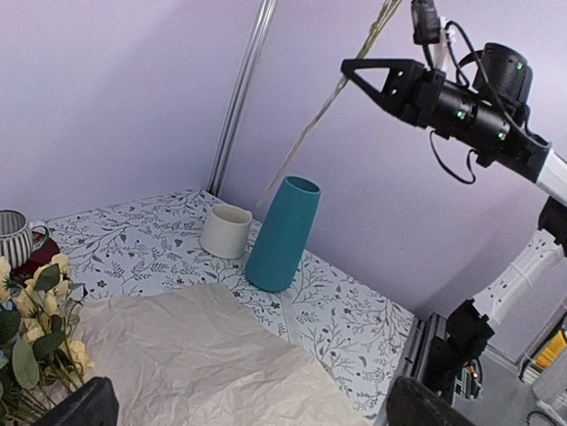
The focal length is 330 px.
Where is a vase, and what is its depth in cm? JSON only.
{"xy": [281, 242], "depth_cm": 59.3}
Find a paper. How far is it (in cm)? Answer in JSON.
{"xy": [231, 397], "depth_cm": 38.7}
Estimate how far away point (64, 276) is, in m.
0.452
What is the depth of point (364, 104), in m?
0.727
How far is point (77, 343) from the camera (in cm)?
35.8
